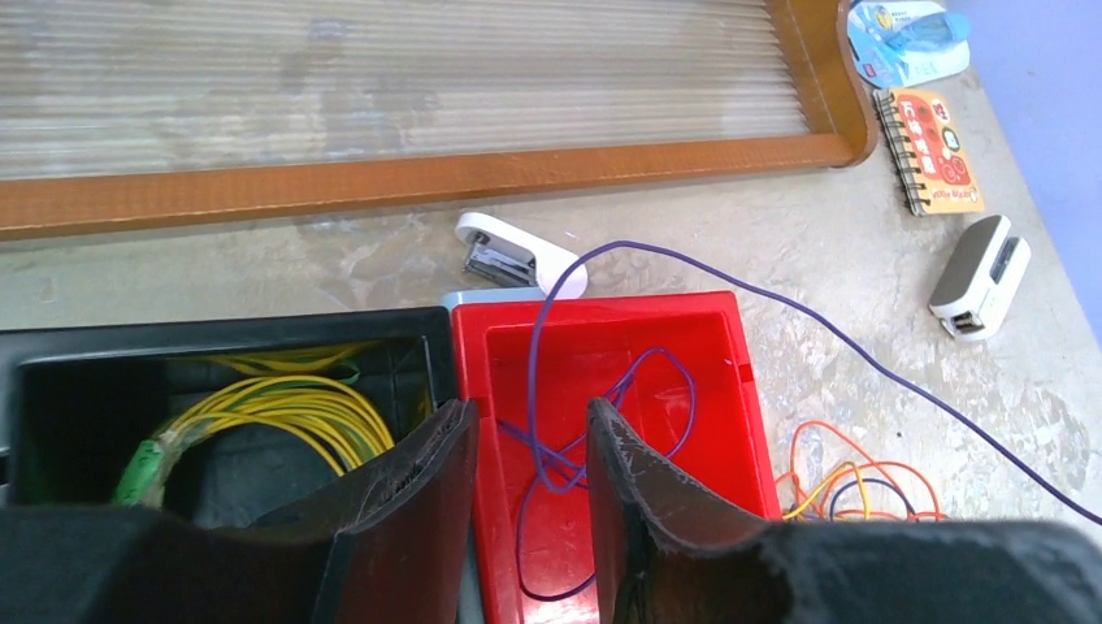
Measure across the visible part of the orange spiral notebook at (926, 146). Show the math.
True size ≈ 10.4 cm
Edge pixels: (907, 88), (949, 213)
Size in pixels = √((949 - 907)² + (213 - 88)²) = 132 px
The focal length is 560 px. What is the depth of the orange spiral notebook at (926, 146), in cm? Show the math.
Depth = focal length × true size / size in pixels = 560 × 10.4 / 132 = 44.1 cm
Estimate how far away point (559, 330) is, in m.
0.208
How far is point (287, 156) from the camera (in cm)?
25.5
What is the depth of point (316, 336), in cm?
16.9
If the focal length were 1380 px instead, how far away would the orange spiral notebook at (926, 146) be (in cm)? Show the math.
Depth = focal length × true size / size in pixels = 1380 × 10.4 / 132 = 108.7 cm
